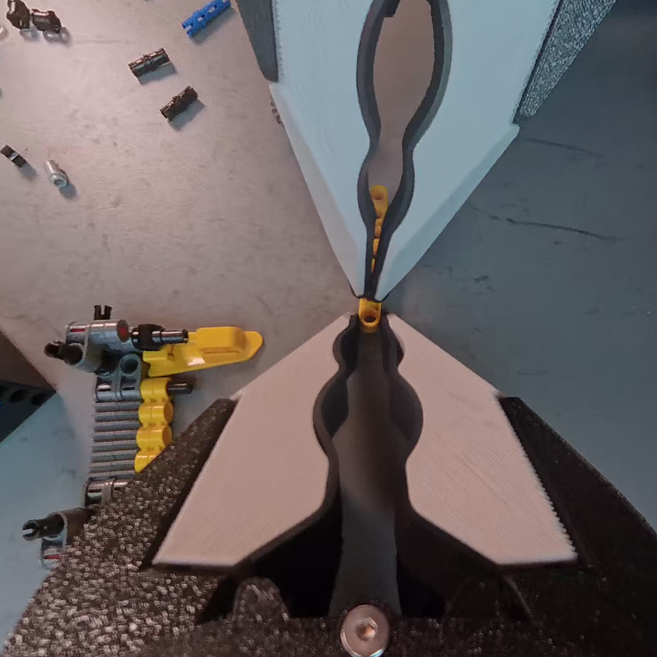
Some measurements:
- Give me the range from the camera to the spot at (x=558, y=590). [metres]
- about 0.054 metres
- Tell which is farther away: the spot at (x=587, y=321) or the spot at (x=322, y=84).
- the spot at (x=587, y=321)
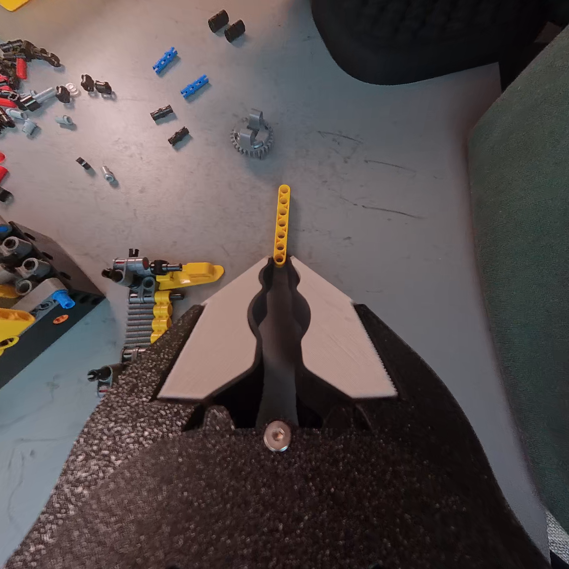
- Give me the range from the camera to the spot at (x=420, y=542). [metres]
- about 0.039 metres
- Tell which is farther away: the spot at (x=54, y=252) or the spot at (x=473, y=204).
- the spot at (x=473, y=204)
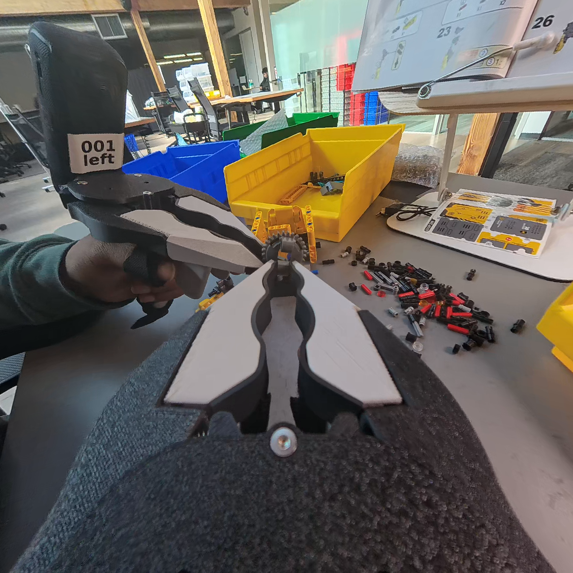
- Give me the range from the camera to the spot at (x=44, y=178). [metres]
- about 4.248 metres
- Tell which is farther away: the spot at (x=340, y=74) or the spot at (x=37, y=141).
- the spot at (x=340, y=74)
